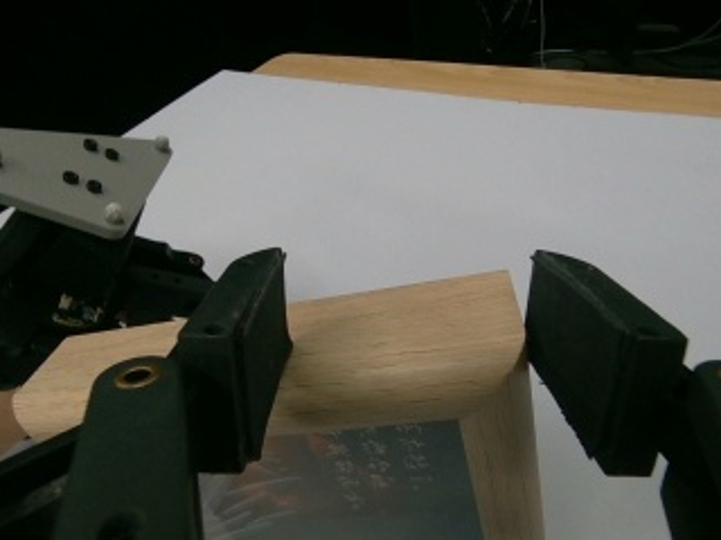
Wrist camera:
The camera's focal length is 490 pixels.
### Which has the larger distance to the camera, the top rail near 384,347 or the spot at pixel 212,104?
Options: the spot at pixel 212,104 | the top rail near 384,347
the spot at pixel 212,104

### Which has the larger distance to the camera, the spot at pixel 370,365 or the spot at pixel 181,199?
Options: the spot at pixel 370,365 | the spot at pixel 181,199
the spot at pixel 181,199

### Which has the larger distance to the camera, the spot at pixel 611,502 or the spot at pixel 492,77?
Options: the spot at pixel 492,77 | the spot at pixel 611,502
the spot at pixel 492,77

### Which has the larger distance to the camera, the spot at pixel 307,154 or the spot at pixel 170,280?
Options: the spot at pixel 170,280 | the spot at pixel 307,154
the spot at pixel 307,154

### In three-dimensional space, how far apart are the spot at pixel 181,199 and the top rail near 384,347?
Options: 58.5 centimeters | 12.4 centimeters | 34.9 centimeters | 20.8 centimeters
34.9 centimeters

